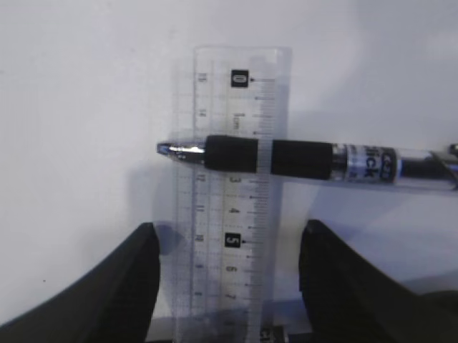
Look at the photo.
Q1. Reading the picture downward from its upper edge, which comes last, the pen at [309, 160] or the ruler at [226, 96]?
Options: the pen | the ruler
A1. the pen

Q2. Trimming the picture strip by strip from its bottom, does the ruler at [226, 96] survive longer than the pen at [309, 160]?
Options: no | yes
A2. yes

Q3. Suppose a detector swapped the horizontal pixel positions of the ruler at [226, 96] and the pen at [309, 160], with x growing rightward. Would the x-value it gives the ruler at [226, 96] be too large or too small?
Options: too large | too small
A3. too large

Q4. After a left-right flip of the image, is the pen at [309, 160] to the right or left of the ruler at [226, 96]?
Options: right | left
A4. left

